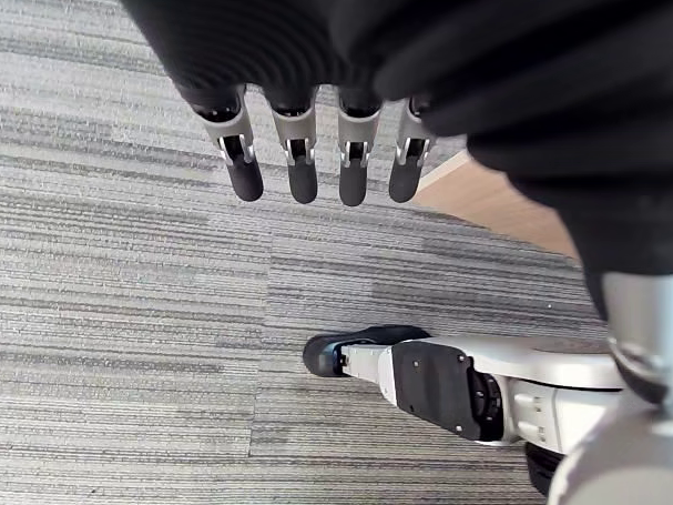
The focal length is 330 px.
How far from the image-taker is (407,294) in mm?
512

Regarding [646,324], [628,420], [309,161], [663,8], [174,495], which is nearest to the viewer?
[663,8]

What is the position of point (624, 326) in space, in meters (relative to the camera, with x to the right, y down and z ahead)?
(0.063, 0.016, 0.072)

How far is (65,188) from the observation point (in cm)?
45.8

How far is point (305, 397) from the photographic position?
0.482m

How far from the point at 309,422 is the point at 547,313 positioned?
0.410 m

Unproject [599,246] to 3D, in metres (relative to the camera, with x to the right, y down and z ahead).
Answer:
(0.050, -0.001, 0.064)

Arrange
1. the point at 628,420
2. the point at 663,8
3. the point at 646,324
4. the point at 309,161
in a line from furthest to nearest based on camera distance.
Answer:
the point at 309,161
the point at 628,420
the point at 646,324
the point at 663,8

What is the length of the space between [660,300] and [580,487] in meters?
0.067

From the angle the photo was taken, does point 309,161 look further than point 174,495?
No

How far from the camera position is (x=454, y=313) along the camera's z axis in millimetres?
519

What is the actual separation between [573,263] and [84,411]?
0.753m

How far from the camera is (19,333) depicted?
43.9cm

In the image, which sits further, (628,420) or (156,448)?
(156,448)

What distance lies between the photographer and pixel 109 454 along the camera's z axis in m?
0.446

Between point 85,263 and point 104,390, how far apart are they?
169mm

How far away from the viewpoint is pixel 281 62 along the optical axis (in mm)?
64

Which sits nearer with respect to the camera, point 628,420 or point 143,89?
point 628,420

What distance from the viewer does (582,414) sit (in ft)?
0.514

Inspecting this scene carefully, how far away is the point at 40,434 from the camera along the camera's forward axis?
435 millimetres

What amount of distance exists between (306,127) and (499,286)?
49.3cm

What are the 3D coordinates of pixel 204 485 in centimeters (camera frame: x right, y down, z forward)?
(-18.0, 31.8, 45.9)

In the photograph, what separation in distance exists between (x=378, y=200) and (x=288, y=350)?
0.260 metres
